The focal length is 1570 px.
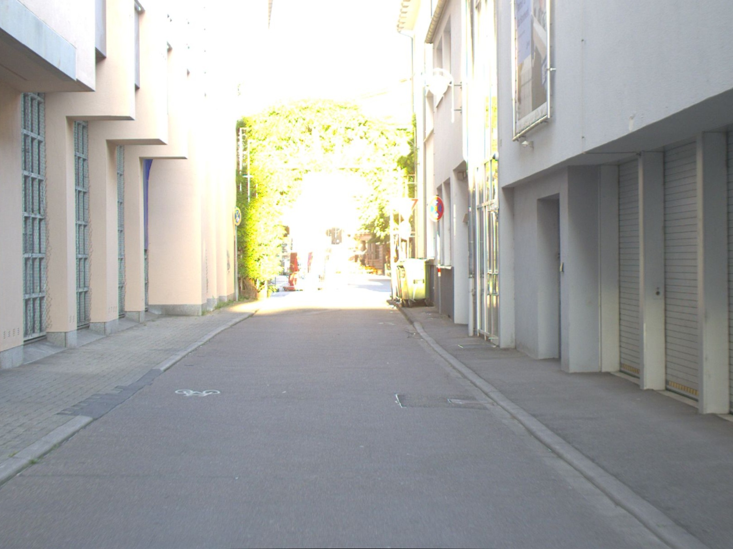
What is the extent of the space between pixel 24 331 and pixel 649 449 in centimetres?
1029

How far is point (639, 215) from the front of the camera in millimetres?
19641

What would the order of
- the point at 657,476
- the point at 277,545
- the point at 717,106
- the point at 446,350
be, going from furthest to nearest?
the point at 446,350 → the point at 717,106 → the point at 657,476 → the point at 277,545

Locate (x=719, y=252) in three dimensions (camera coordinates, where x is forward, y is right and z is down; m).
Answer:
(14.39, 3.23, -0.20)

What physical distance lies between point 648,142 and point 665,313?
223 centimetres

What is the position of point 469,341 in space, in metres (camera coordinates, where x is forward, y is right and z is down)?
(28.02, 1.84, 1.18)

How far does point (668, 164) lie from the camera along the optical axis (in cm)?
1708

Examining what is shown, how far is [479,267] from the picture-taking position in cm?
3431

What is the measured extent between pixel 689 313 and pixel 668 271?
20.8 inches

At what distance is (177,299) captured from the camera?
38.7m

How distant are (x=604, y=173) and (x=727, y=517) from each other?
11.1 metres

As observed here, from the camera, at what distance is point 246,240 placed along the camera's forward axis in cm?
5085

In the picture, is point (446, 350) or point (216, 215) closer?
point (446, 350)

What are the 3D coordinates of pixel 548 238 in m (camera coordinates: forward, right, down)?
(23.14, 2.68, -0.53)

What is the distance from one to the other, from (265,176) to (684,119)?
42.0 m

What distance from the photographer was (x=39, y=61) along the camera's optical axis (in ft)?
58.2

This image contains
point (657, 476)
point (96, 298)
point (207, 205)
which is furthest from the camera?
point (207, 205)

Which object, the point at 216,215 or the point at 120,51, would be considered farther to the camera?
the point at 216,215

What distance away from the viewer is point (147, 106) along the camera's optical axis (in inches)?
984

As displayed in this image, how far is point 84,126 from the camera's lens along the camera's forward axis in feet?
81.9

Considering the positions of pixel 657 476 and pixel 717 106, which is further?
pixel 717 106

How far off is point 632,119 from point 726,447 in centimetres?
418

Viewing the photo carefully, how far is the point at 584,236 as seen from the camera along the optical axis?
1984cm
